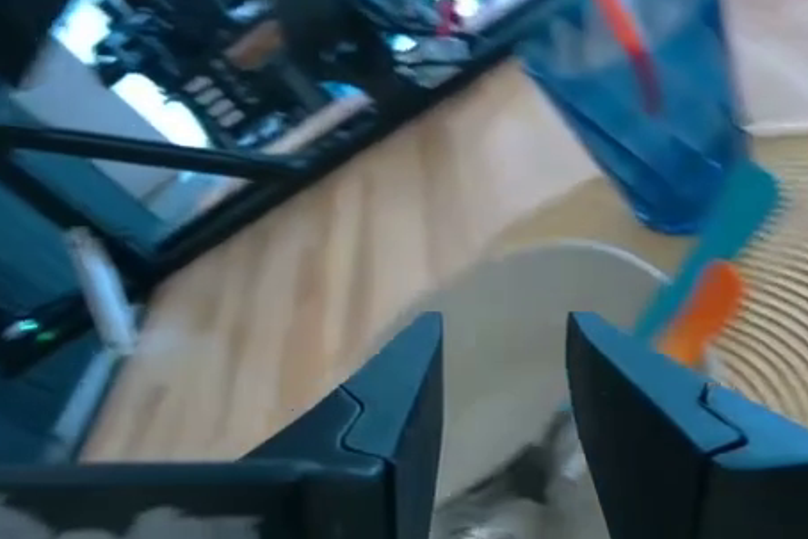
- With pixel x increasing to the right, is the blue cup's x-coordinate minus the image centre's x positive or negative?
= positive
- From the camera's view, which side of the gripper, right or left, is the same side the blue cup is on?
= right
